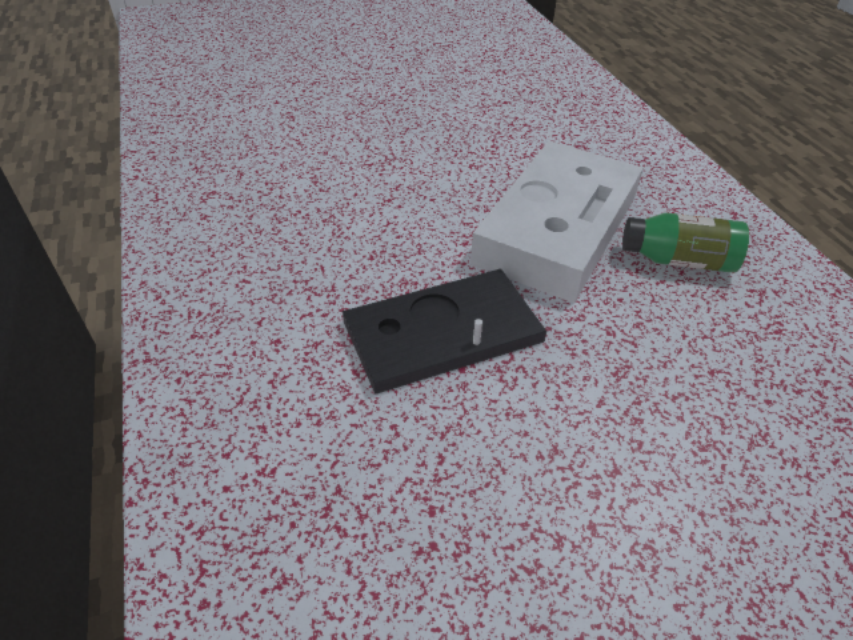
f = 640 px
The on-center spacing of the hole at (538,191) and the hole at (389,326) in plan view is 20.1 centimeters.
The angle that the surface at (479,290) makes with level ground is 0 degrees.
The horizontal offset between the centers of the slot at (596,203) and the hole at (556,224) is 5.2 centimeters.
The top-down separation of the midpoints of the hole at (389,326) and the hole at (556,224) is 17.4 centimeters.
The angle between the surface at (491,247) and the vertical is 1 degree.
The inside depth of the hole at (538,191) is 0.4 centimeters.
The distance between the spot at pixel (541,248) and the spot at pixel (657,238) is 10.4 centimeters.
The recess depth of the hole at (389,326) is 0.7 centimeters.
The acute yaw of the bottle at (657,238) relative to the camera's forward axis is 81 degrees.
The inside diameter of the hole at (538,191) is 3.5 centimeters.
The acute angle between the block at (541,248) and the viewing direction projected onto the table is 28 degrees.
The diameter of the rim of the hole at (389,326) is 1.8 centimeters.
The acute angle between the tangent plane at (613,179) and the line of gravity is 90 degrees.
